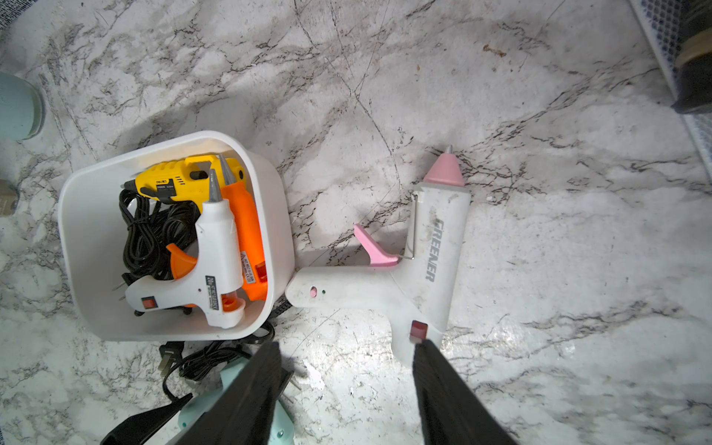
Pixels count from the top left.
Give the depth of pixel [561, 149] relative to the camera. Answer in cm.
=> 19.4
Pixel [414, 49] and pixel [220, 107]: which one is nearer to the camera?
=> pixel [414, 49]
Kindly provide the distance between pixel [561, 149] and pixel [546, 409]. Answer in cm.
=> 20.0
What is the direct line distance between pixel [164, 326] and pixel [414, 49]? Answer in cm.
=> 33.7
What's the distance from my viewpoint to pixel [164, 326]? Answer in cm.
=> 24.5
